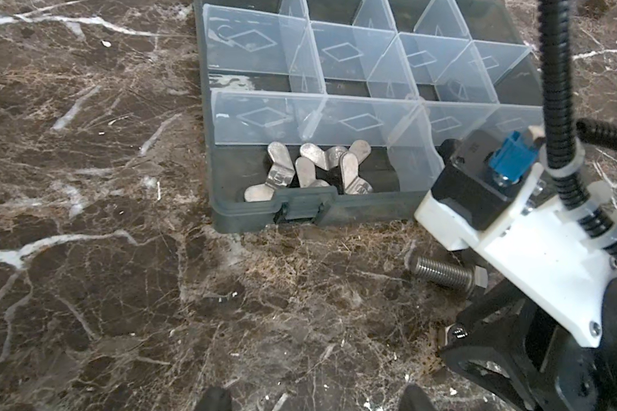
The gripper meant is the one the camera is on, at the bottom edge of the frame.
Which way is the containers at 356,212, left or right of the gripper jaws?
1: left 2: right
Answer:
2
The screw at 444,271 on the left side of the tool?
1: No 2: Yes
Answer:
1
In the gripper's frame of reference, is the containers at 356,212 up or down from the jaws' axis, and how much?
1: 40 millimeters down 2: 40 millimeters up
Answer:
1
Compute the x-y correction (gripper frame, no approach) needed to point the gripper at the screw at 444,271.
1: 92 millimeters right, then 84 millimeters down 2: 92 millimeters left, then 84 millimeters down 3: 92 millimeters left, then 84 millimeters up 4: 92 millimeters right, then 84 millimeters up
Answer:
1
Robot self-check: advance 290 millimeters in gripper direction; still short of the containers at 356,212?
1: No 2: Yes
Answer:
1
